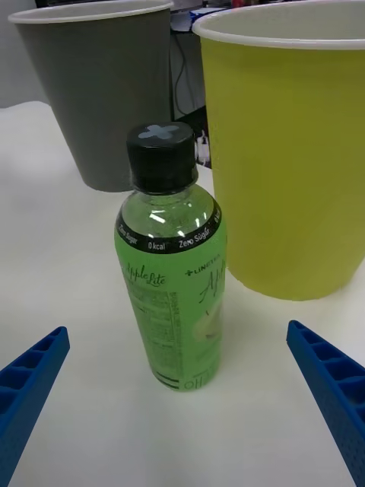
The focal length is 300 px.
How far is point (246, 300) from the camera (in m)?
0.313
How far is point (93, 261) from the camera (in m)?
0.369
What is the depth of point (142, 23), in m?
0.331
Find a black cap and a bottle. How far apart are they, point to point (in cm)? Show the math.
Black cap: at (155, 157), depth ≈ 12.3 cm
Bottle: at (170, 246), depth ≈ 14.1 cm
Gap across the image ≈ 3.7 cm
Depth gap = 14.1 - 12.3 = 1.8 cm
Straight-line distance = √(gap across the image² + depth gap²) = √(3.7² + 1.8²) = 4.1 cm
